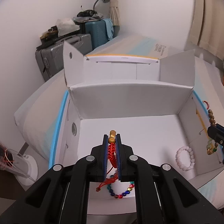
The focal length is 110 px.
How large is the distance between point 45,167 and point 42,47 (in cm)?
91.3

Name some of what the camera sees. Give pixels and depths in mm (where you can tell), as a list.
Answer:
- red braided bracelet (112,153)
- multicolour bead bracelet (121,193)
- box lid (122,67): 421 mm
- white bead bracelet (185,158)
- open white box (129,93): 244 mm

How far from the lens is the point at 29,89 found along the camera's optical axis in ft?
2.178

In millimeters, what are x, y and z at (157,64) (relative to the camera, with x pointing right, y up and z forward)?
(211, 219, 423)

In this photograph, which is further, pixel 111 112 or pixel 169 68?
pixel 169 68

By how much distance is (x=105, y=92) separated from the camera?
23.7 centimetres

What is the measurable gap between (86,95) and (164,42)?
1213 millimetres

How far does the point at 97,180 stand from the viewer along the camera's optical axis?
0.205ft

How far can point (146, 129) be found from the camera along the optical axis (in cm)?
28.9

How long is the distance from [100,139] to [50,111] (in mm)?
211

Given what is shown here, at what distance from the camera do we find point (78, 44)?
66.7cm

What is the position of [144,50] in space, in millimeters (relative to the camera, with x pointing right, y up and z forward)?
(270, 506, 745)

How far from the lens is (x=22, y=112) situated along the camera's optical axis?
35.2 cm

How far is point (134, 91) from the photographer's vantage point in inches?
9.49

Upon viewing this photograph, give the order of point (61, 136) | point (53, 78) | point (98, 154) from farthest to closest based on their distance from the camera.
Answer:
point (53, 78) > point (61, 136) > point (98, 154)

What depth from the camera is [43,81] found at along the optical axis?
30.06 inches

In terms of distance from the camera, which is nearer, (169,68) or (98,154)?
(98,154)

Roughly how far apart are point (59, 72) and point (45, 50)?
212 millimetres
